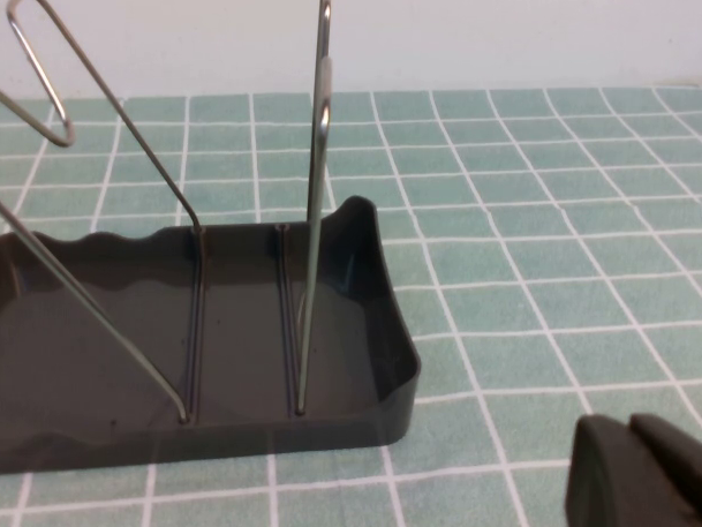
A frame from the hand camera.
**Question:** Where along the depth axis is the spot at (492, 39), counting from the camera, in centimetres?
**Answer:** 58.7 cm or so.

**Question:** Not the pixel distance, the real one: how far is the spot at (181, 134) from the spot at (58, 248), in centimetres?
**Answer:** It comes to 15.9 cm.

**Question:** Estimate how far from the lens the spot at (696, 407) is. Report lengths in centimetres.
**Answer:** The camera is 35.0 cm from the spot at (696, 407).

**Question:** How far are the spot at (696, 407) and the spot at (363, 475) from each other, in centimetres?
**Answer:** That's roughly 17.4 cm.

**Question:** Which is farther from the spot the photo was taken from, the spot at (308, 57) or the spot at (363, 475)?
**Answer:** The spot at (308, 57), by depth.

